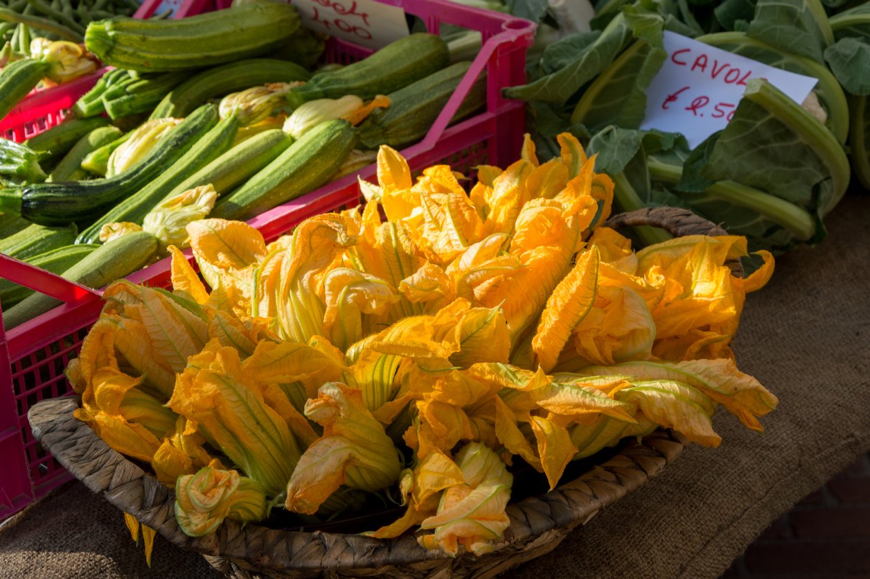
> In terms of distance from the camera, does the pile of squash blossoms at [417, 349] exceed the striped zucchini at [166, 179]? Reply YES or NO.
NO
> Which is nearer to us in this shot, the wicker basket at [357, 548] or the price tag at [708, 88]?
the wicker basket
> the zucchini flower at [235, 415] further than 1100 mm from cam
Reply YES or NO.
NO
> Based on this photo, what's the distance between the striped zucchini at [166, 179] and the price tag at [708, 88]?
roughly 47.8 cm
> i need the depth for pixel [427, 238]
roughly 86.0 cm
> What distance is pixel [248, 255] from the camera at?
roughly 88.7 cm
